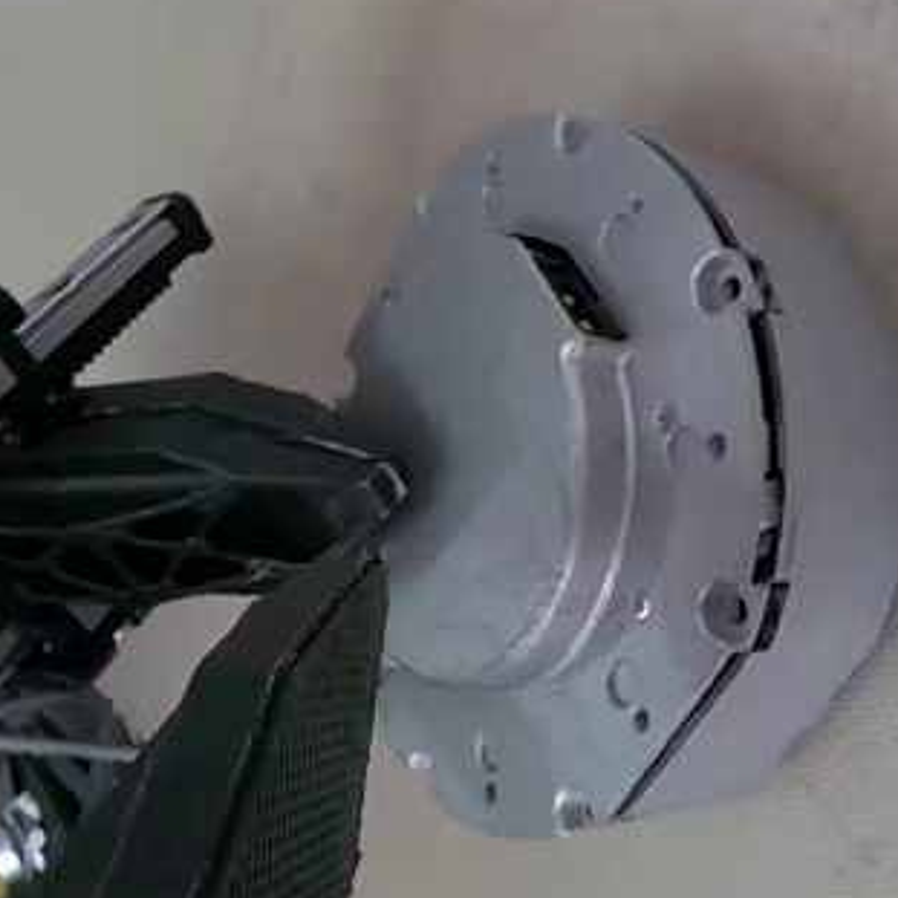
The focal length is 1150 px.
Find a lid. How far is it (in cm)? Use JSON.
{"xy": [567, 509], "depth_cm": 12.9}
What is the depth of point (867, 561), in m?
0.139
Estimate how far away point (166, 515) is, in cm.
14.0
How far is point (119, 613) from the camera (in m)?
0.170
